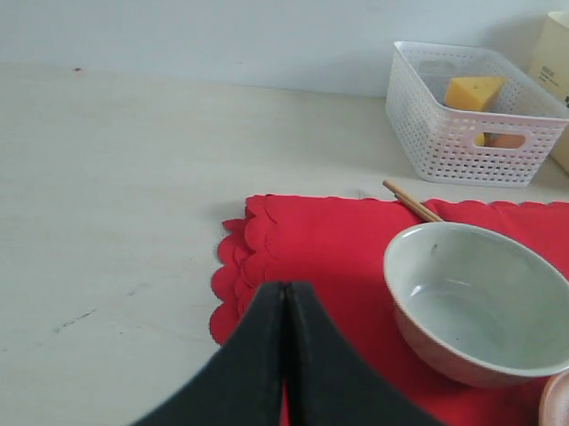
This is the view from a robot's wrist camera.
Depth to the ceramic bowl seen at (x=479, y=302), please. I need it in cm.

35.4

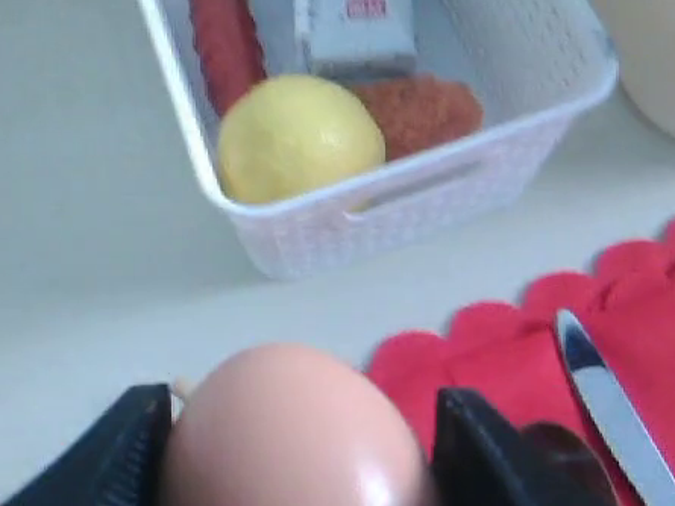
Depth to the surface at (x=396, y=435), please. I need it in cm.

9.9

